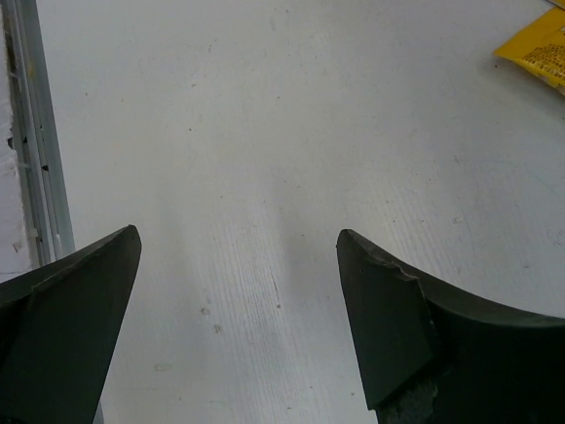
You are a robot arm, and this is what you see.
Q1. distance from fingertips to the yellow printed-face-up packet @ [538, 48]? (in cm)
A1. Around 22.3 cm

